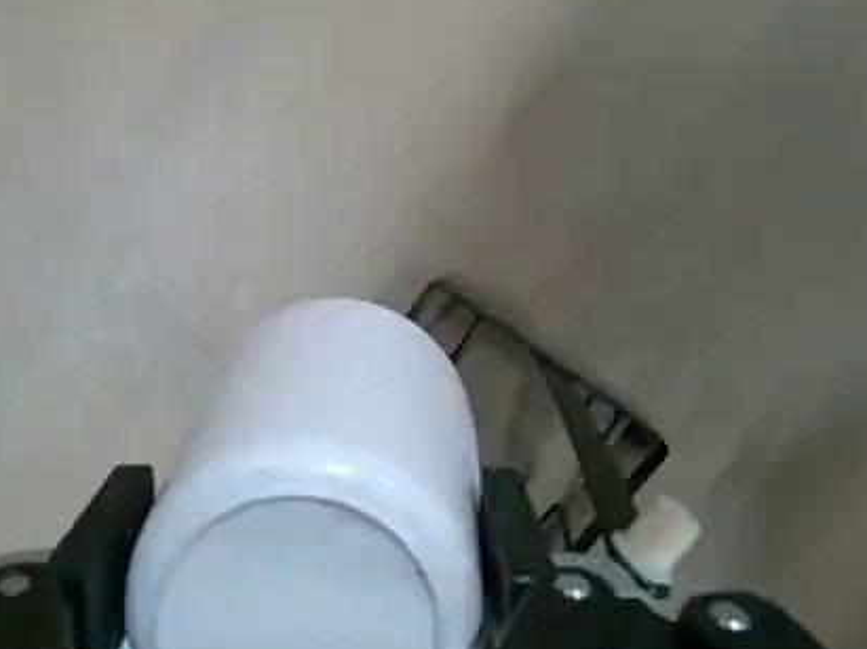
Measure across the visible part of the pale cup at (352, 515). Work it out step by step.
Actual span: about 5.2 cm
Edges: (150, 515), (475, 515)
Apparent span = 475 - 150 = 325 px
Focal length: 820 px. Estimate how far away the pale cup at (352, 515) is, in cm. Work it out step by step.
Depth = focal length * actual span / apparent span = 820 * 5.2 / 325 = 13.1 cm
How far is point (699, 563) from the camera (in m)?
0.387
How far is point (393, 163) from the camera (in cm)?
37.4
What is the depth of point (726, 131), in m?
0.363
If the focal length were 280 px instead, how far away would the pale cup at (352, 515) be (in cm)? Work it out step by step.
Depth = focal length * actual span / apparent span = 280 * 5.2 / 325 = 4.5 cm
